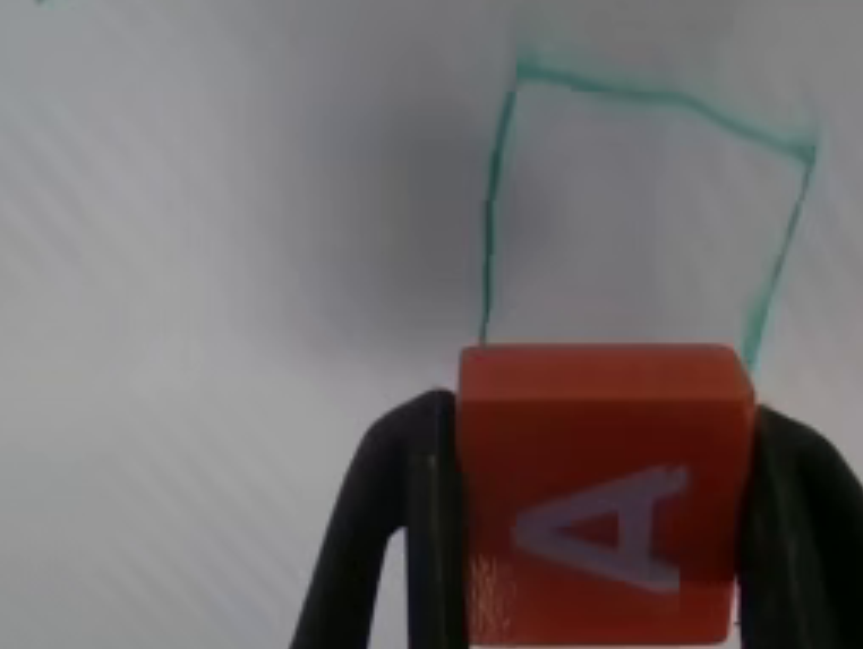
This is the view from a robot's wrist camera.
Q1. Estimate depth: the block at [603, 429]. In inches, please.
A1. ~4.2 in

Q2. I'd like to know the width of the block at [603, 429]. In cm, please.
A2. ~2.7 cm

